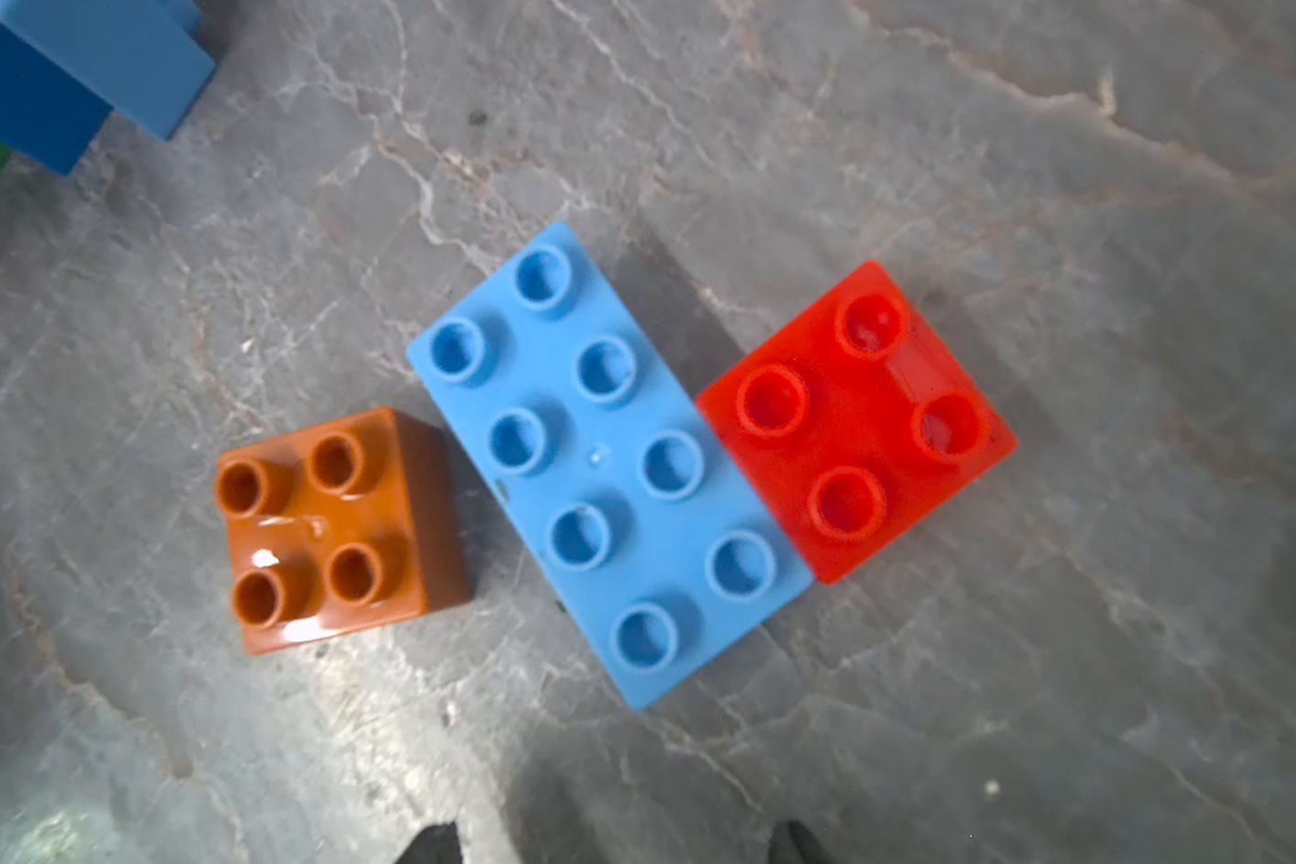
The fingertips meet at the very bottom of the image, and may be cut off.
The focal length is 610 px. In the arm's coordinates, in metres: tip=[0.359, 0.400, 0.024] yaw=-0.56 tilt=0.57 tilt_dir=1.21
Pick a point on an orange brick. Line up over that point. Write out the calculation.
Orange brick: pixel (333, 497)
Going straight down, the gripper lands at: (622, 826)
Error right in the image ≈ -0.044 m
Error up in the image ≈ 0.051 m
Image right, in the arm's axes = (cos(yaw), sin(yaw)) = (cos(-0.56), sin(-0.56)) = (0.847, -0.531)
Image up, in the arm's axes = (-sin(yaw), cos(yaw)) = (0.531, 0.847)
Move = error right * image right + error up * image up = -0.044 * (0.847, -0.531) + 0.051 * (0.531, 0.847) = (-0.010, 0.067) m
New position = tip + move = (0.359, 0.400) + (-0.010, 0.067) = (0.349, 0.467) m
Length of the move = sqrt((-0.010)^2 + 0.067^2) = 0.068 m
Lined up already (within 0.02 m)? 0.068 >= 0.02, so no
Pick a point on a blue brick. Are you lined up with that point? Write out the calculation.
Blue brick: pixel (655, 539)
Going straight down, the gripper lands at: (622, 826)
Error right in the image ≈ 0.007 m
Error up in the image ≈ 0.046 m
Image right, in the arm's axes = (cos(yaw), sin(yaw)) = (cos(-0.56), sin(-0.56)) = (0.847, -0.531)
Image up, in the arm's axes = (-sin(yaw), cos(yaw)) = (0.531, 0.847)
Move = error right * image right + error up * image up = 0.007 * (0.847, -0.531) + 0.046 * (0.531, 0.847) = (0.030, 0.035) m
New position = tip + move = (0.359, 0.400) + (0.030, 0.035) = (0.389, 0.435) m
Length of the move = sqrt(0.030^2 + 0.035^2) = 0.046 m
Lined up (within 0.02 m)? 0.046 >= 0.02, so no
